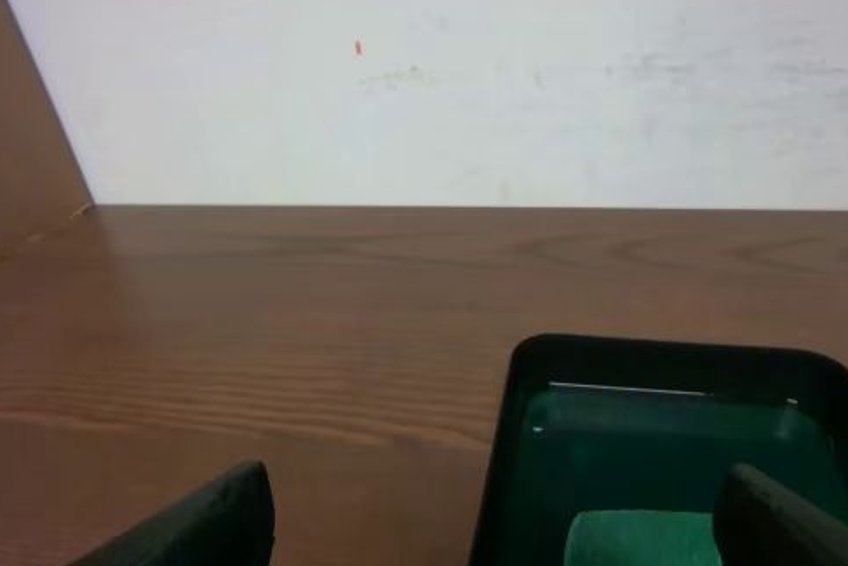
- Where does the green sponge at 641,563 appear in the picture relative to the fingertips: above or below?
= below
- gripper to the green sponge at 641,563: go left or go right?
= right
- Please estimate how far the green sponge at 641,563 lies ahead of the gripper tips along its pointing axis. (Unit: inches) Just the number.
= 3.3
